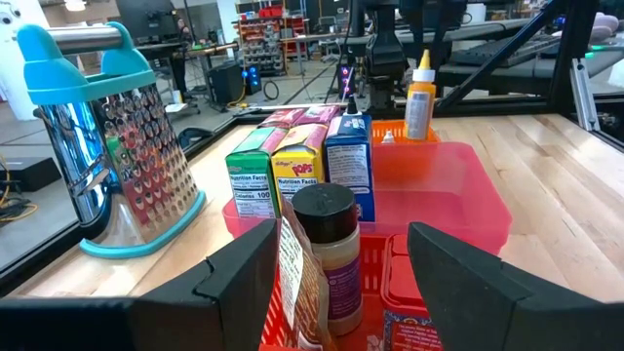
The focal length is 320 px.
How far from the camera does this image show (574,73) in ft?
1.92

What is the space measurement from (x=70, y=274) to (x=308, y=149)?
30.1cm

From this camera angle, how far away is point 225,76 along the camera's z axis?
3.45 meters

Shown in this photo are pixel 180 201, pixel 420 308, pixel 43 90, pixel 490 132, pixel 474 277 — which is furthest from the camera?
pixel 490 132

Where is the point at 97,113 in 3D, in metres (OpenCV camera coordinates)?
(-0.215, -0.064, 0.310)

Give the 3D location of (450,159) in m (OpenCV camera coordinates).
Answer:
(0.164, -0.023, 0.380)

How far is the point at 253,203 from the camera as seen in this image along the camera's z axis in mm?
269

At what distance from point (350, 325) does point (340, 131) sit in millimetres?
144

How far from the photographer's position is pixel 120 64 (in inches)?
13.41

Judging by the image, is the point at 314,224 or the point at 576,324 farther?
the point at 314,224

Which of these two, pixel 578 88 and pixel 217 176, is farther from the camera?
pixel 578 88

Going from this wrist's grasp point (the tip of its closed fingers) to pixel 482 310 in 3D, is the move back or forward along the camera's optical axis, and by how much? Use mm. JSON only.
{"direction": "back", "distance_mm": 43}

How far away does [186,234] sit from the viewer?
36.3 centimetres

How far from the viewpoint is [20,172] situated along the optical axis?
7.715 ft

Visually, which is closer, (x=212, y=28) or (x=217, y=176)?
(x=217, y=176)

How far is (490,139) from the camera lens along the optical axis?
523 mm

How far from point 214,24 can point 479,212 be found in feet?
13.15

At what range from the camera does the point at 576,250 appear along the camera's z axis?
0.969ft

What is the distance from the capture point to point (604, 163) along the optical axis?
41.8 centimetres

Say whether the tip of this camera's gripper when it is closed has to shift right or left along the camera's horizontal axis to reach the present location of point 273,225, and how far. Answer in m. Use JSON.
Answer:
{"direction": "left", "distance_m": 0.023}

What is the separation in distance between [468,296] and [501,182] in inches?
15.86

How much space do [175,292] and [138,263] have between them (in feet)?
1.04

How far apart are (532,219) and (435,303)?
0.33 meters

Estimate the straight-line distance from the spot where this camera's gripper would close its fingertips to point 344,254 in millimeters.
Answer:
83

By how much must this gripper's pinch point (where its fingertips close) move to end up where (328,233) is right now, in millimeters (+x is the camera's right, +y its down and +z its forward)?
(-3, 12, 70)

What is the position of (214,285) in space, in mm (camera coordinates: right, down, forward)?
(-20, 21, 63)

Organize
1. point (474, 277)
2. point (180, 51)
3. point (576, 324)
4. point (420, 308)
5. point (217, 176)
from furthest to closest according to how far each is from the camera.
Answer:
point (180, 51) > point (217, 176) > point (420, 308) > point (474, 277) > point (576, 324)
